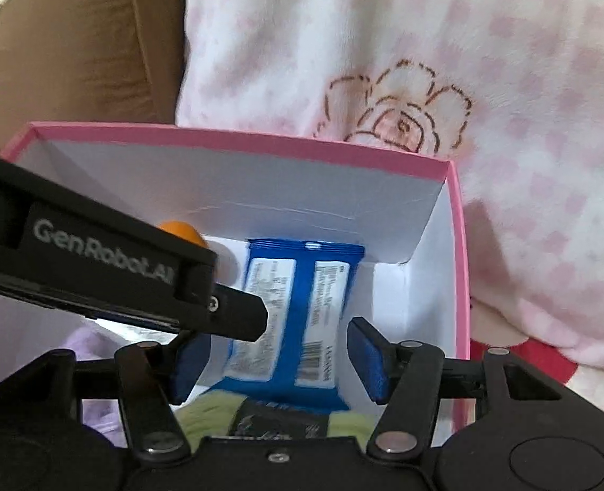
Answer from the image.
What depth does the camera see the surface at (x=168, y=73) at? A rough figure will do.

Roughly 0.31 m

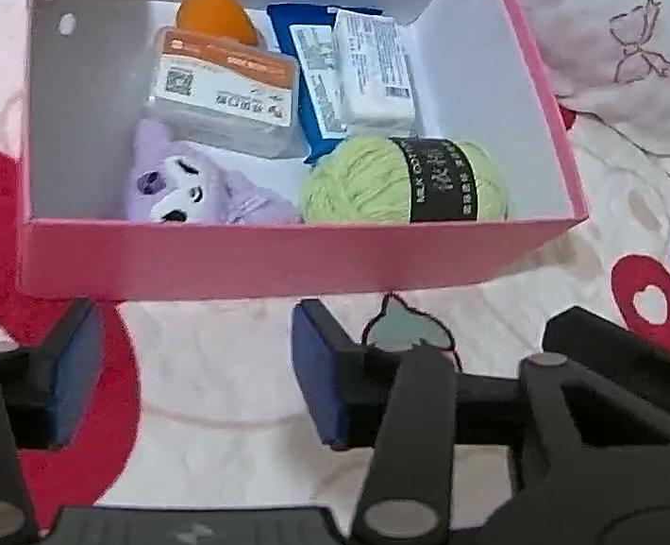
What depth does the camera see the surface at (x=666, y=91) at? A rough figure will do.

Roughly 0.53 m

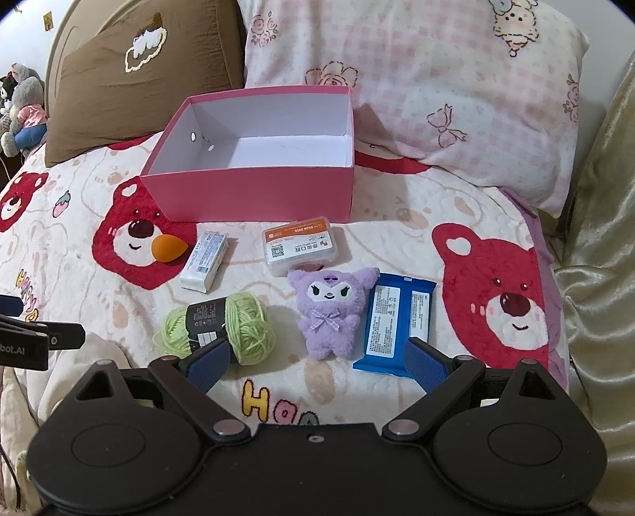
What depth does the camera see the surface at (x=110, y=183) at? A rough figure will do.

Roughly 0.47 m

